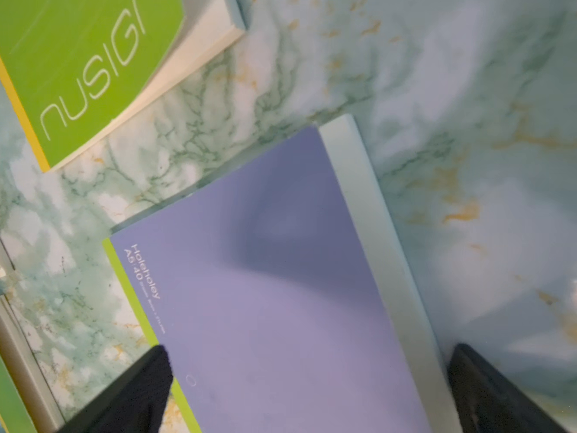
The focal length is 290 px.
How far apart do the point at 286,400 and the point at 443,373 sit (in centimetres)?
6.9

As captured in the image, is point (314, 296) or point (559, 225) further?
point (314, 296)

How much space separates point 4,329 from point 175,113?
25.6 cm

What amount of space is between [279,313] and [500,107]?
9.9 cm

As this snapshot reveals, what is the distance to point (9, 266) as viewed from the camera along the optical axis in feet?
0.720

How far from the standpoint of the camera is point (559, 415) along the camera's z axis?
0.090 m

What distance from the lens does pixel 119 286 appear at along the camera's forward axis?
168mm

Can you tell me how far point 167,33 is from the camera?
0.311ft

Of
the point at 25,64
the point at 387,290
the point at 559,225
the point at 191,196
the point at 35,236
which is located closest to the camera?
the point at 559,225

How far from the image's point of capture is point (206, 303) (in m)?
0.139

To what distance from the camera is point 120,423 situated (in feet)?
0.259

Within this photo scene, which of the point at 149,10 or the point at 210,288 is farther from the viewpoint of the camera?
the point at 210,288

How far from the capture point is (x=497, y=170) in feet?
0.256

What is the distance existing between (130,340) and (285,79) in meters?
0.165

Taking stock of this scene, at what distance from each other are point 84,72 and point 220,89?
2.71 inches

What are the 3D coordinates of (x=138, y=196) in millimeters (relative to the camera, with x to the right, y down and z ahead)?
(-72, -10, 142)

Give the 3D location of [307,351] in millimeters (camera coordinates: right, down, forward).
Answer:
(8, 51, 121)

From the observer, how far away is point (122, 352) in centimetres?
18.4

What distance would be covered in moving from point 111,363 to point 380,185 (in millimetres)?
199

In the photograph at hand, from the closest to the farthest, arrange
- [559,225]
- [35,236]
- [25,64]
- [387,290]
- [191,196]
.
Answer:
[559,225], [387,290], [191,196], [25,64], [35,236]

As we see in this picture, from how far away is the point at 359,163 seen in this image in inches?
3.59

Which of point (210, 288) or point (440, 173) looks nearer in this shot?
point (440, 173)

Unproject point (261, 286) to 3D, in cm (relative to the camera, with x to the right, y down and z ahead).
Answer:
(-1.1, 2.7, 12.2)
